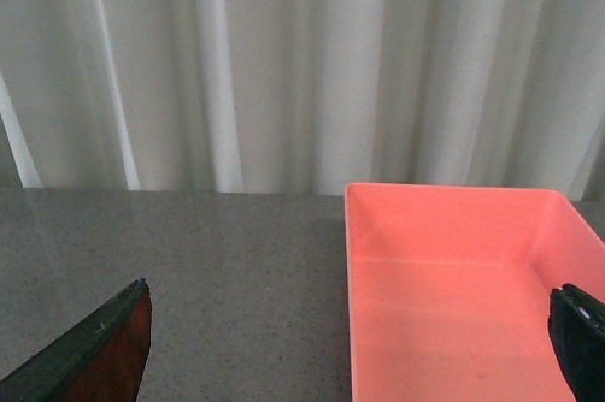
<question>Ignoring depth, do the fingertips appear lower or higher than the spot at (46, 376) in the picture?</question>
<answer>higher</answer>
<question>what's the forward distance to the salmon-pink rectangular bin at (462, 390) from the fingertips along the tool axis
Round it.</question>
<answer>21cm</answer>
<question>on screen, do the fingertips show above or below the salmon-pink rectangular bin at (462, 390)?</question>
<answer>above</answer>
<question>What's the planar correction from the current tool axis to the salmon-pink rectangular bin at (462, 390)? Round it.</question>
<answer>13cm right, 30cm down</answer>
